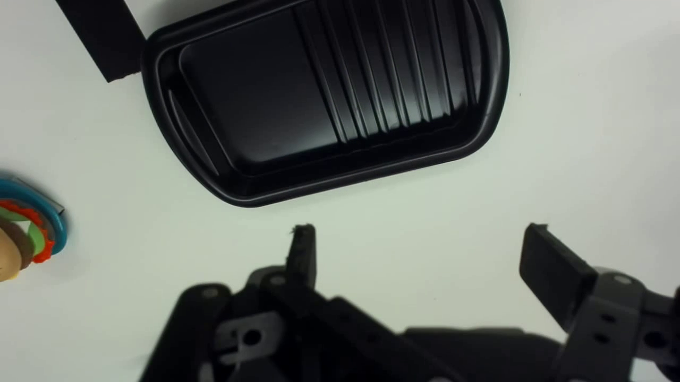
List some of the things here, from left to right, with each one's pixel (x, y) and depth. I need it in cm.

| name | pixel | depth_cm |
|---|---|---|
| toy hamburger | [33, 230] | 37.5 |
| black strip | [108, 29] | 29.5 |
| black plastic tray | [263, 102] | 31.6 |

